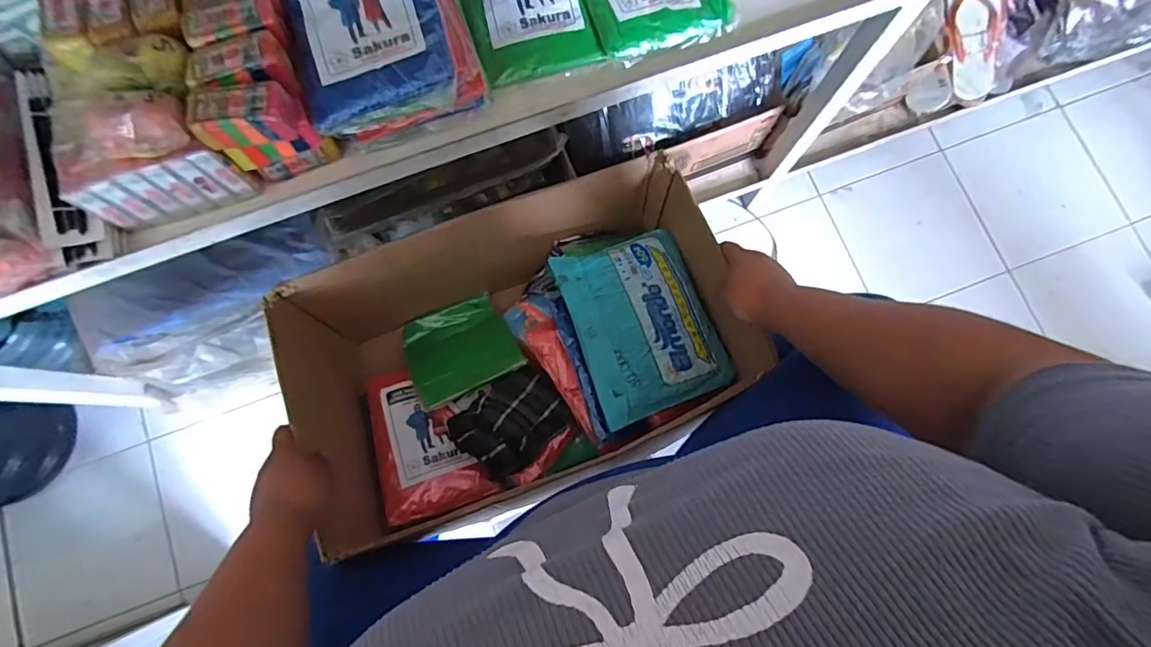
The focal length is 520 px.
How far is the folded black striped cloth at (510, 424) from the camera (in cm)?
65.5
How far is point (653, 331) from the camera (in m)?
0.65
